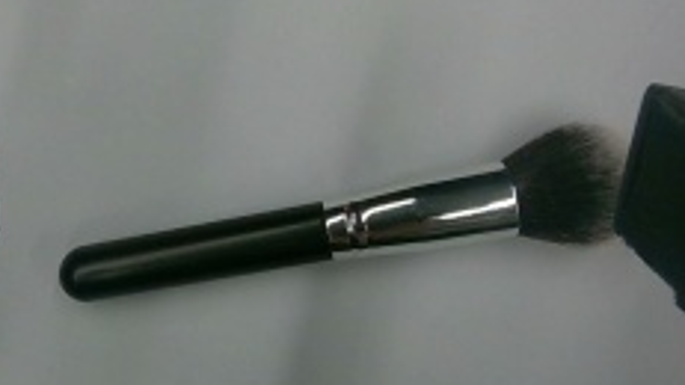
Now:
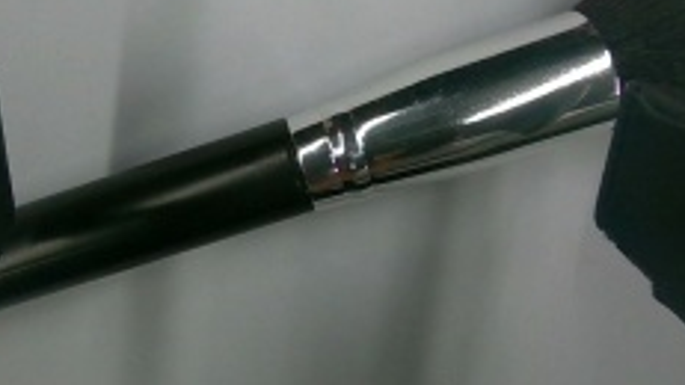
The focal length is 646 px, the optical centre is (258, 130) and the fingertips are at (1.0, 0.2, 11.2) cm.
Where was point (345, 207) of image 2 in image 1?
[353, 268]
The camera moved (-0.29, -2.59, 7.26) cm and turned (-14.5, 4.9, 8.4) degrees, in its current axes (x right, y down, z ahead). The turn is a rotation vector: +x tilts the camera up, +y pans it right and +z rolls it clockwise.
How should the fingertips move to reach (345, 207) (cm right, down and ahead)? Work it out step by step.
Same point in image 1: (353, 268)
Lens distortion: small
Without the rotation = (353, 268) rotated by (14.5, -4.9, -8.4) degrees = (303, 92)
Disparity in y = 92 - 207 = -115 px
Pixels from centre = 92 - 130 = -38 px
Depth = (focal length * move down - pixels from centre * move ahead) / disparity = (646 * (-2.59) - (-38) * 7.26) / (-115) = (-1673.14 - (-275.88)) / (-115) = -1397.26 / (-115) = 12.2 cm
Right of the camera = (x - centre x) * depth / focal length = (345 - 258) * 12.2 / 646 = 1.6 cm
Down from the camera = (y - centre y) * depth / focal length = (207 - 130) * 12.2 / 646 = 1.5 cm
From the fingertips = (right, down, depth) - fingertips = (1.6, 1.5, 12.2) - (1.0, 0.2, 11.2) = (0.6, 1.3, 1.0) cm
Between the fingers? maybe
